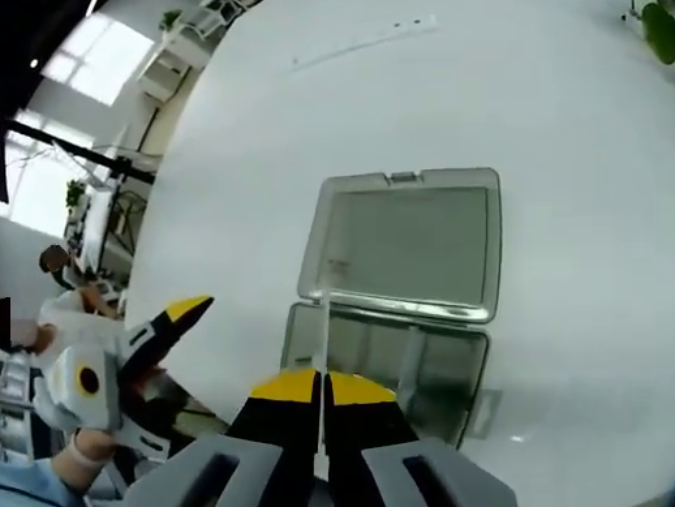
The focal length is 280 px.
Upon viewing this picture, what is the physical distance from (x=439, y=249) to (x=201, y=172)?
461 millimetres

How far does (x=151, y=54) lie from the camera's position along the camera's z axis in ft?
9.594

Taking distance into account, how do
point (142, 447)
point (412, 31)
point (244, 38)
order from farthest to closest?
1. point (244, 38)
2. point (412, 31)
3. point (142, 447)

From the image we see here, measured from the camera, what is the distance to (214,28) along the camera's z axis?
2.087 meters

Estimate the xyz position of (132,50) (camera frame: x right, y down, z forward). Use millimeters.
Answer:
(-3312, -3353, 2616)

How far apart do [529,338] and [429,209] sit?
5.18 inches

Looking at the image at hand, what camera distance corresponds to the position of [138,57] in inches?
109.03

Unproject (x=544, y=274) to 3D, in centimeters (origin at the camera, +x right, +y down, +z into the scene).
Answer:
(16.2, 1.7, 17.1)

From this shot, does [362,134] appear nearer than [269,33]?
Yes

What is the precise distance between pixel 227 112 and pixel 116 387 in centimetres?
52.1

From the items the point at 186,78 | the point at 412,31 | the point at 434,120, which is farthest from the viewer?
the point at 186,78

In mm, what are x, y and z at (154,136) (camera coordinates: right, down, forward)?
(-2661, -1722, 3130)

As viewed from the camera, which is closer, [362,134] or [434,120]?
[434,120]

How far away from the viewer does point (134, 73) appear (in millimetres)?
2837

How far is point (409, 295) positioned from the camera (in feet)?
0.653

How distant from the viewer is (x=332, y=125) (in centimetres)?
31.6

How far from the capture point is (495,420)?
0.535 ft

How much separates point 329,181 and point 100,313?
1.275 metres

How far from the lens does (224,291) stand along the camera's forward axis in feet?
1.156

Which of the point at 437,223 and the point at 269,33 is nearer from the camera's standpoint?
the point at 437,223

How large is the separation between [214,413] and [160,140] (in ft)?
12.156

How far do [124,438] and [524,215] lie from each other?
15.29 inches

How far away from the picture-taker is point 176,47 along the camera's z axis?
2250 millimetres
